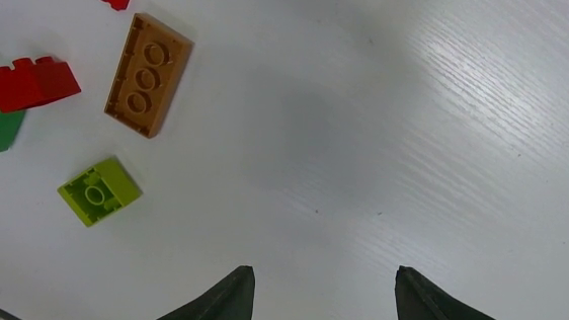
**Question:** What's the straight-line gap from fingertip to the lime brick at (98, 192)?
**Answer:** 0.195 m

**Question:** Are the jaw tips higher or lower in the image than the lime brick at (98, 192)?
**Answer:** lower

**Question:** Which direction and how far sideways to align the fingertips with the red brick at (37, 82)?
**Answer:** left by 0.162 m

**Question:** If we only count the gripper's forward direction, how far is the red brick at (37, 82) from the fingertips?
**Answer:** 0.123 m

